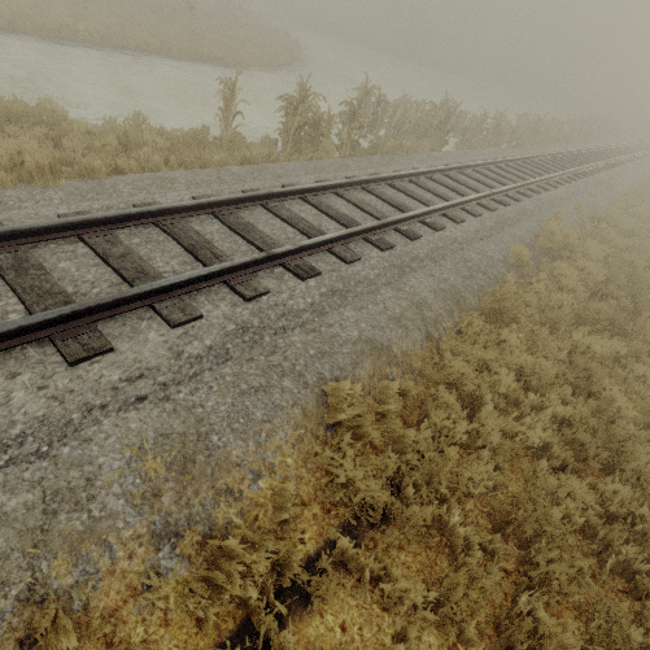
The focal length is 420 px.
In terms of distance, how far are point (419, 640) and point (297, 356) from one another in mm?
2827

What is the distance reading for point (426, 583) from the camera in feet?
11.3

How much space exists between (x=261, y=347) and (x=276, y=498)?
1.67m

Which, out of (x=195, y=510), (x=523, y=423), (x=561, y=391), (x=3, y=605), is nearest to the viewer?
(x=3, y=605)

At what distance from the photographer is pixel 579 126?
28.9 m

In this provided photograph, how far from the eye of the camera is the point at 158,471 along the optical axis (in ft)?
10.6

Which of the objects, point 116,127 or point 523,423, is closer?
point 523,423

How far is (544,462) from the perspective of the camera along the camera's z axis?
16.0 feet

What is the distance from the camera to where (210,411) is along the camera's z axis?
3.80 m

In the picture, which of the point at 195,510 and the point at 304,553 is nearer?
the point at 195,510

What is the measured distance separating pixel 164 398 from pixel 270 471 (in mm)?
1181

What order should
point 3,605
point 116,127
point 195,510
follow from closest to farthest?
point 3,605
point 195,510
point 116,127

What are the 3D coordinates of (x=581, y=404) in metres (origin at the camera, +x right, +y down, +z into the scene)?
(3.56, 1.11, 5.76)

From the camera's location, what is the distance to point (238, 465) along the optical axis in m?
3.57

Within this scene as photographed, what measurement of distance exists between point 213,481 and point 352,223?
17.4 ft

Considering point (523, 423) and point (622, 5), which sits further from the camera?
point (622, 5)

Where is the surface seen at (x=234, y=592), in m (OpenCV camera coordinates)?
(-0.64, 1.88, 2.86)

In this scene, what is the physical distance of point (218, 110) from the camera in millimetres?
14206

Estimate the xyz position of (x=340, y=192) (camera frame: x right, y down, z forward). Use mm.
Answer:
(305, -2667, 8505)

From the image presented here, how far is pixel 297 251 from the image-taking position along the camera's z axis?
6.00 meters

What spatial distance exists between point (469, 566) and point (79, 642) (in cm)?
311

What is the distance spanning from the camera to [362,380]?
4.85m
